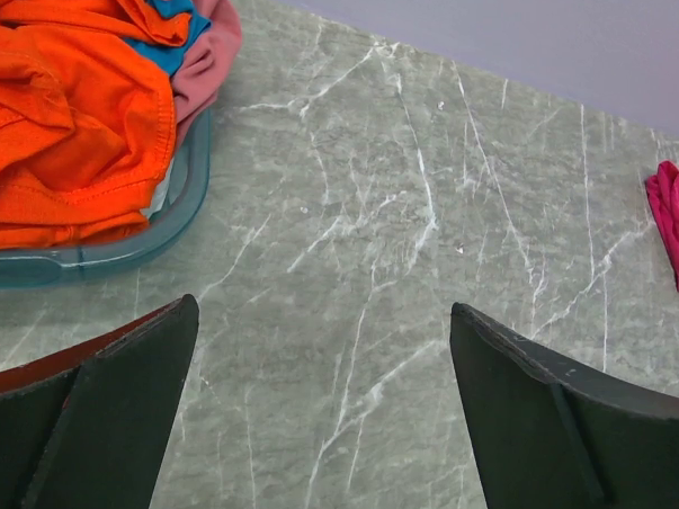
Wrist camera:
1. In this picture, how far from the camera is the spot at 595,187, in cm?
61.6
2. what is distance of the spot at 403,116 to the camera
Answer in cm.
52.4
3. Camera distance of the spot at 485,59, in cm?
61.1
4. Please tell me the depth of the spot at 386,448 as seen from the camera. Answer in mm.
366
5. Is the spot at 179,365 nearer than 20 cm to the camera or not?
yes
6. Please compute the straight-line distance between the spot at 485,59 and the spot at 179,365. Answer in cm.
62.0
